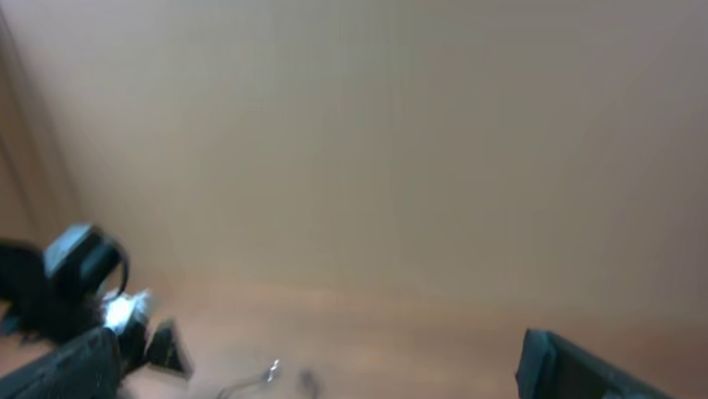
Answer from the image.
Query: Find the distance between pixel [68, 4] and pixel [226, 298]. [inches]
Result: 25.4 inches
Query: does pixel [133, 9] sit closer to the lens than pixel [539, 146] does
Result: no
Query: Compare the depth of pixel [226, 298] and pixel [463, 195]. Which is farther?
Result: pixel [226, 298]
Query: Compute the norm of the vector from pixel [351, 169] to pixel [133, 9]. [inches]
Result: 19.1 inches
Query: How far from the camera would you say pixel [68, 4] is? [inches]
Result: 30.0 inches
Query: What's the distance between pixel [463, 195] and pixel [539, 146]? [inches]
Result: 5.0 inches
